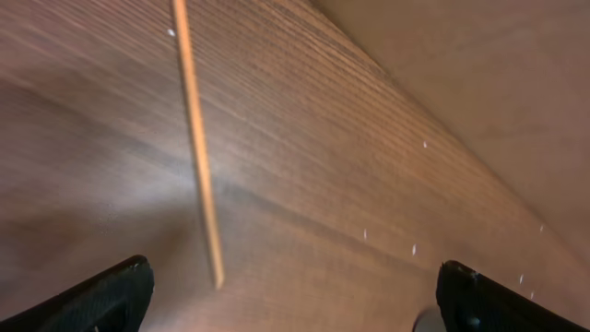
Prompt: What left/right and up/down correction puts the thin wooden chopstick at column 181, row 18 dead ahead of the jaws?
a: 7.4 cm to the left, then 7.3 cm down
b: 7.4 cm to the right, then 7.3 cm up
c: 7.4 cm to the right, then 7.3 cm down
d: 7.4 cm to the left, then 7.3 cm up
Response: d

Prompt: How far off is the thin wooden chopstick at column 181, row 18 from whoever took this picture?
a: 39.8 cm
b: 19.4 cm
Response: b

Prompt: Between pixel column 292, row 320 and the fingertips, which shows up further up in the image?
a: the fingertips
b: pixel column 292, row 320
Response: a

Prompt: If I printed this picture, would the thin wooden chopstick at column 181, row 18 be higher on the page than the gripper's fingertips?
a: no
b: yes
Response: b

